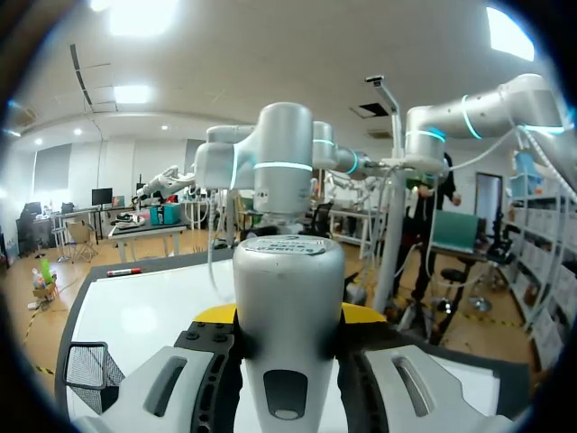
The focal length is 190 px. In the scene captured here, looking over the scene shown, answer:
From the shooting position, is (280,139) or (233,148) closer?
(280,139)

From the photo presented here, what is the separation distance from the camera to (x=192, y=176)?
1411 mm

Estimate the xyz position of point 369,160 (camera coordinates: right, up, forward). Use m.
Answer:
(0.391, 0.326, 0.892)

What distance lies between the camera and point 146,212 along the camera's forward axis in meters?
1.360

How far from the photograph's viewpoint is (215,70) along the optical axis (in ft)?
5.732

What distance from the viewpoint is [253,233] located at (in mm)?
291

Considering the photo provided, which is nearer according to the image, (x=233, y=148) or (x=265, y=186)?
(x=265, y=186)

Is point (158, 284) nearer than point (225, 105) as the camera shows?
Yes

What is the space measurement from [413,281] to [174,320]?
245.5 centimetres

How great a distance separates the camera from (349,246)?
370.2 centimetres

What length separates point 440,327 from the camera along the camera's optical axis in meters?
1.068

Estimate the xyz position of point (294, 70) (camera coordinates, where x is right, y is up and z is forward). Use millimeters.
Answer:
(14, 1955, 1874)

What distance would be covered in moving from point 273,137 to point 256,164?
54 mm

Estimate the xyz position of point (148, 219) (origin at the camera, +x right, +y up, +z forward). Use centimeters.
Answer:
(-128.9, 3.3, 134.4)

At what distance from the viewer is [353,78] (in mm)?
1890

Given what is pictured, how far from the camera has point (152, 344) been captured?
22.8cm

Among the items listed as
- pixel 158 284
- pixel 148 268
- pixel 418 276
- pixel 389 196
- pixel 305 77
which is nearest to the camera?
pixel 158 284

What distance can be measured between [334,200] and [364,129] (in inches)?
72.00

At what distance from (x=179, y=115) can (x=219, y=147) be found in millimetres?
3903

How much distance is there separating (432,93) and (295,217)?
298.0 centimetres

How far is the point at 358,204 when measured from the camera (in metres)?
3.301

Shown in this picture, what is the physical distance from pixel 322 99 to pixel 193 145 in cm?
355.1

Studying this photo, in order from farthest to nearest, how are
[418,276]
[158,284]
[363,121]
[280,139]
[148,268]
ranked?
1. [363,121]
2. [418,276]
3. [148,268]
4. [158,284]
5. [280,139]
